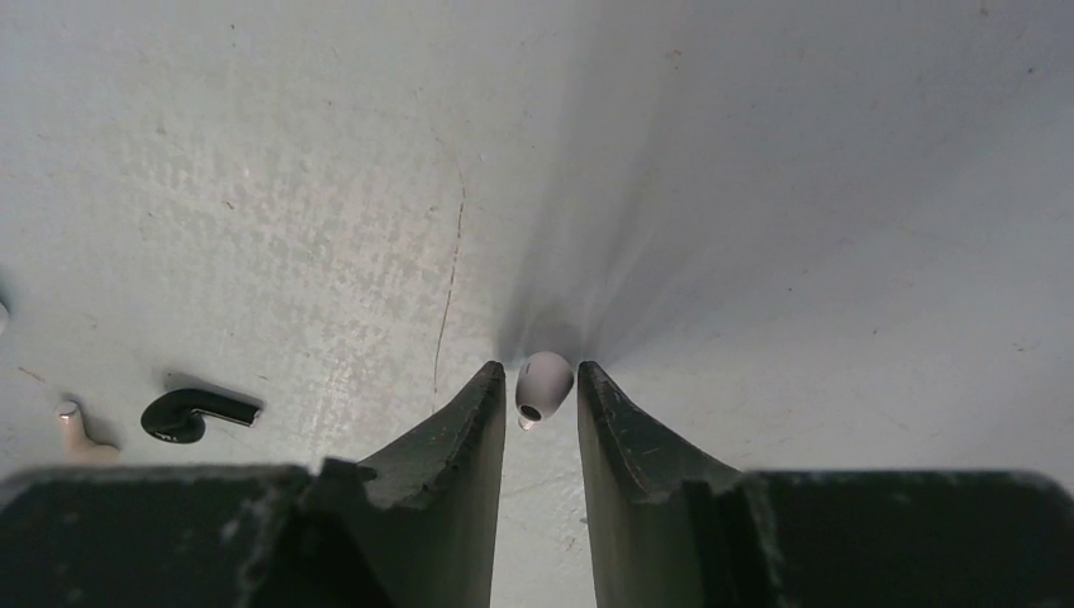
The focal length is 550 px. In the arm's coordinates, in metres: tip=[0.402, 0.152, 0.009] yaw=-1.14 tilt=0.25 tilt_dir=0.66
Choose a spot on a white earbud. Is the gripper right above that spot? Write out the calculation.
White earbud: pixel (546, 374)
Going straight down, the gripper lands at: (538, 370)
Error right in the picture ≈ 0.002 m
Error up in the picture ≈ 0.004 m
Picture right, in the arm's axes = (cos(yaw), sin(yaw)) = (cos(-1.14), sin(-1.14)) = (0.418, -0.909)
Picture up, in the arm's axes = (-sin(yaw), cos(yaw)) = (0.909, 0.418)
Move = error right * picture right + error up * picture up = 0.002 * (0.418, -0.909) + 0.004 * (0.909, 0.418) = (0.004, 0.000) m
Target = tip + move = (0.402, 0.152) + (0.004, 0.000) = (0.406, 0.152) m
Distance to move = sqrt(0.004^2 + 0.000^2) = 0.004 m
Lined up (within 0.02 m)? 0.004 < 0.02, so yes
